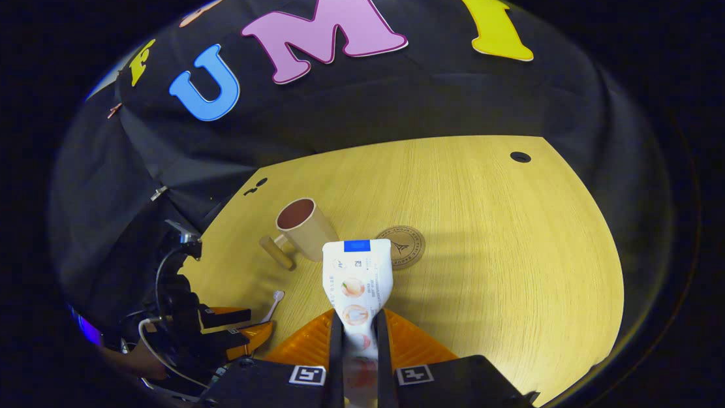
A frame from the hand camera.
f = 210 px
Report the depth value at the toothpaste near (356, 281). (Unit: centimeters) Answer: 12.4cm
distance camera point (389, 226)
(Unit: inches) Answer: 14.4in
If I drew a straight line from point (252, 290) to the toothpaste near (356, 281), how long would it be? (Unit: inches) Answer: 13.1in
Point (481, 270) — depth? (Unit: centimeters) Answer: 24.1cm
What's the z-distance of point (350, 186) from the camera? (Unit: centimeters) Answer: 51.4cm
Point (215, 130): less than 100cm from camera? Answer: Yes
